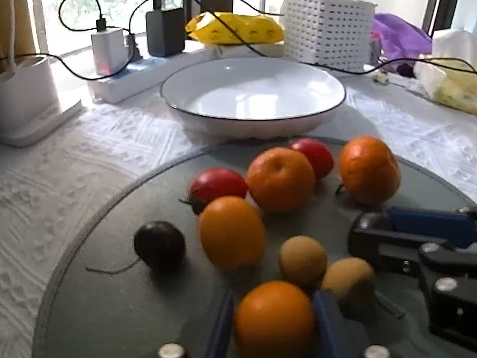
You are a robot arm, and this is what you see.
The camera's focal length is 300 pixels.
round grey-green mat pixel: (117, 307)
pixel of the small orange: (274, 322)
pixel of the dark plum: (160, 244)
glossy white bowl in view: yes
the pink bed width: no pink bed in this image
